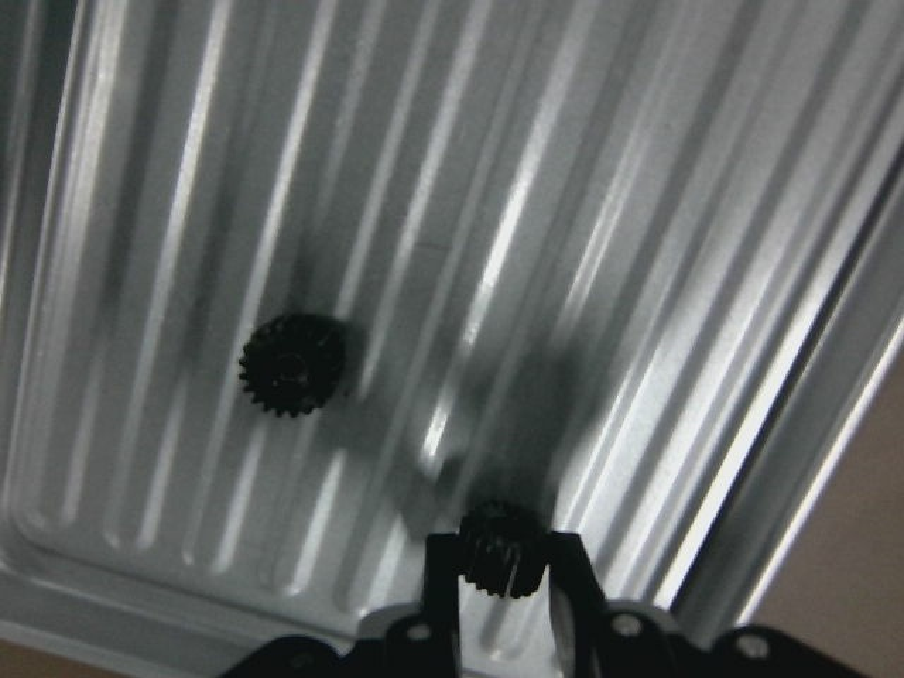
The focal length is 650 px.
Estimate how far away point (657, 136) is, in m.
0.14
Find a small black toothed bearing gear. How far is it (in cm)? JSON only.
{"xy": [293, 356], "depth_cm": 14.2}
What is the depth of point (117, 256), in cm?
14.7
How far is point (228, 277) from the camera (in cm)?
14.7
